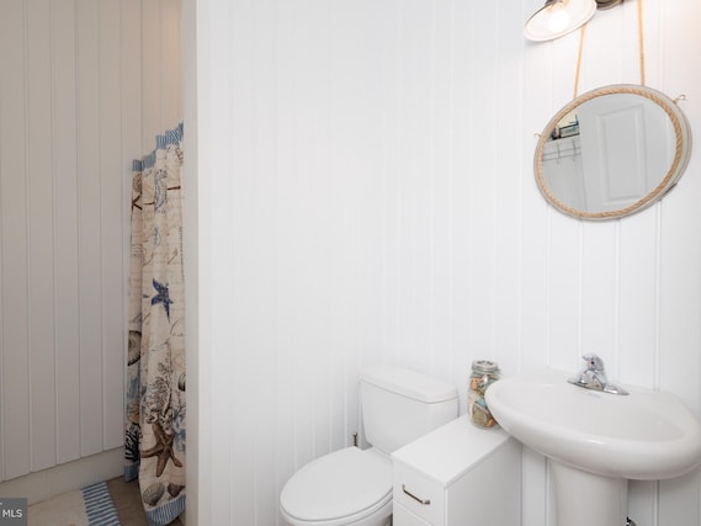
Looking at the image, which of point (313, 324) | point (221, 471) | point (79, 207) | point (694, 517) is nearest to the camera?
point (694, 517)

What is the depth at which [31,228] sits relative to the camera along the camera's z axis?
191cm

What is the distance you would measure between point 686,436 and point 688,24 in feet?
3.70

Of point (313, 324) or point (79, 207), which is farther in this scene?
point (79, 207)

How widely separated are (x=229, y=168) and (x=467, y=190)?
994 millimetres

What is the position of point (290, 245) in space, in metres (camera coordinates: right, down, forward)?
(-0.27, -0.08, 1.65)

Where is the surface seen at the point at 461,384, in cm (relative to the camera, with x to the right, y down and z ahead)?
(48, 53, 163)

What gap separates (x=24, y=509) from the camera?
1.83 meters

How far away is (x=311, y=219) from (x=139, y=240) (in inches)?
47.1

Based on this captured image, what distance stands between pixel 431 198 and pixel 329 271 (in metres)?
0.59

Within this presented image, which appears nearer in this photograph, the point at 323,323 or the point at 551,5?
the point at 551,5

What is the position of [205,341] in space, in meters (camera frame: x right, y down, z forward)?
(-0.56, 0.30, 1.38)

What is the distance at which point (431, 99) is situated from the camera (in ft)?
5.64

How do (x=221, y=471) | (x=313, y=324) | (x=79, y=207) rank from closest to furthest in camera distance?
1. (x=221, y=471)
2. (x=313, y=324)
3. (x=79, y=207)

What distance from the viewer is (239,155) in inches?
58.0

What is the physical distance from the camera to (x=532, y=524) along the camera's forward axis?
1386 millimetres

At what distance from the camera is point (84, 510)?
1.90 meters

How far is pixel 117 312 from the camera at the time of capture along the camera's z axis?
2.21 m

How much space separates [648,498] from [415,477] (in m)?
0.72

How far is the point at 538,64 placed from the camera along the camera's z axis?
4.54ft

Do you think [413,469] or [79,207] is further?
[79,207]

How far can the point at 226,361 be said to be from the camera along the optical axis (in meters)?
1.44

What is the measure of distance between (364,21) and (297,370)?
180 centimetres
